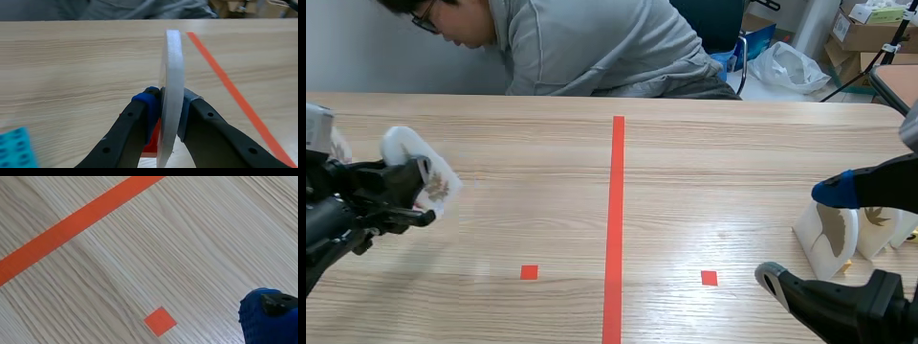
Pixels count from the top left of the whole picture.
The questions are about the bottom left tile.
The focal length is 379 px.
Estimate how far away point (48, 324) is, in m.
0.301
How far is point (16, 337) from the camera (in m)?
0.295
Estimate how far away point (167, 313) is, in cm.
31.3
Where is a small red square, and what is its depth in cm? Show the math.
Pixel: (159, 321)
Endpoints: (151, 312), (166, 331)
Span in pixels = sqrt((166 - 151)**2 + (331 - 312)**2) = 24 px
Real span ~ 2.0 cm
Depth = focal length * real span / span in pixels = 379 * 2.0 / 24 = 31.6 cm
